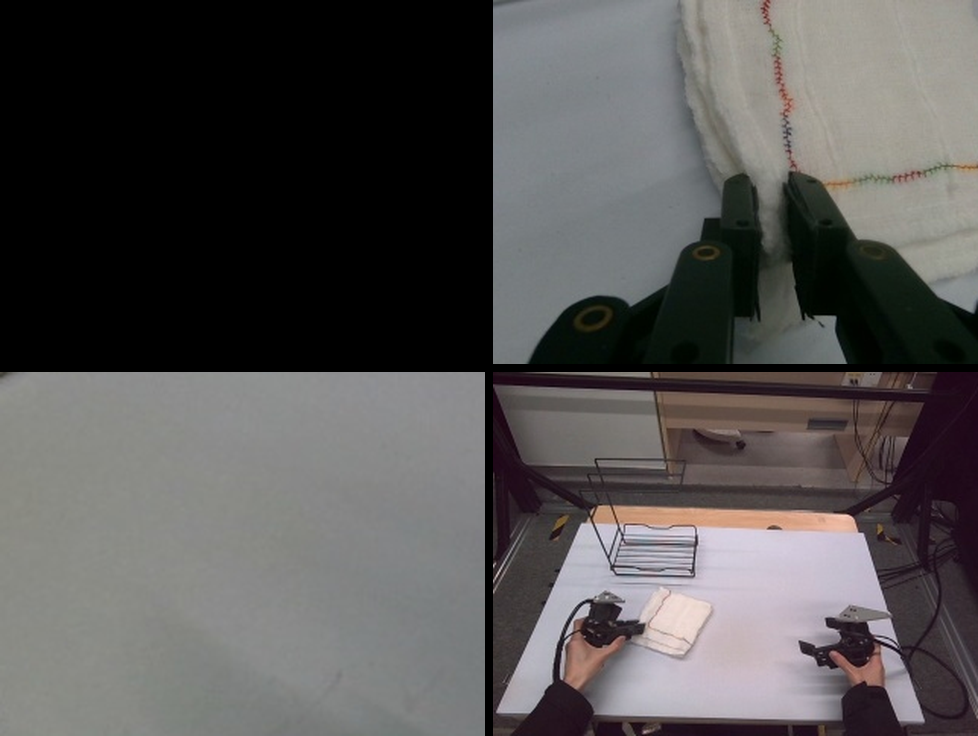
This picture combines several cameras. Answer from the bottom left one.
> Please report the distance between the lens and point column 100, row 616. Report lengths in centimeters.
Somewhere near 16.1cm.
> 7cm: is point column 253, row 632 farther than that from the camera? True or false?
true
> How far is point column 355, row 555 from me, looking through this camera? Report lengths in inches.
Roughly 6.5in.
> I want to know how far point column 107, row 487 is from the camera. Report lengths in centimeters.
Roughly 19.8cm.
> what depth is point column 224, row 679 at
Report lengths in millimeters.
143mm from the camera.
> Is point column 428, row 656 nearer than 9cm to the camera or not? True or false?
false
